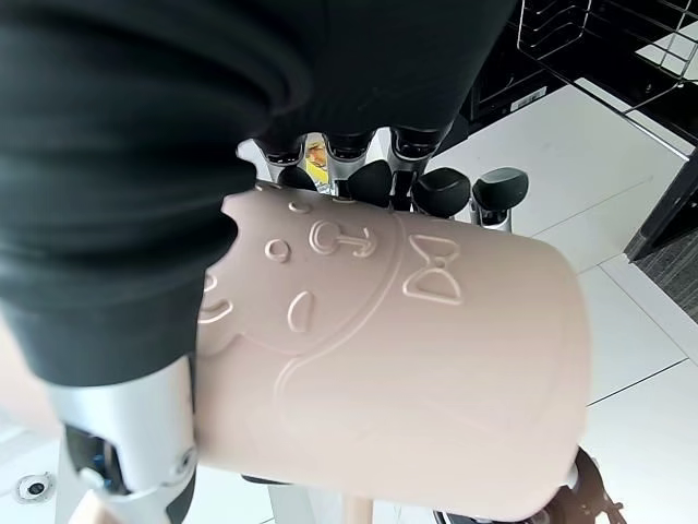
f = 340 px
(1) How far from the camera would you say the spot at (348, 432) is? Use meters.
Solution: 0.093
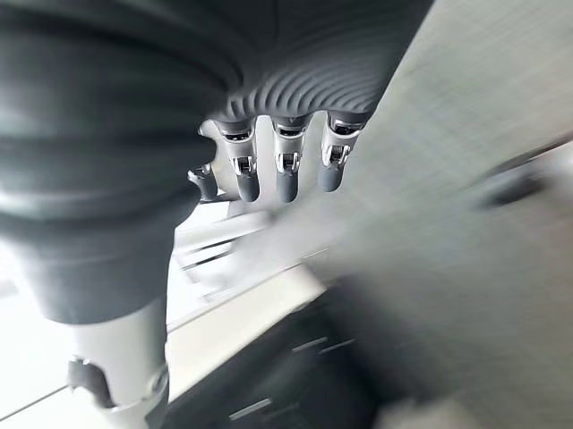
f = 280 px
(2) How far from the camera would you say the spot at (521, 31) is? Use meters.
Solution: 0.464
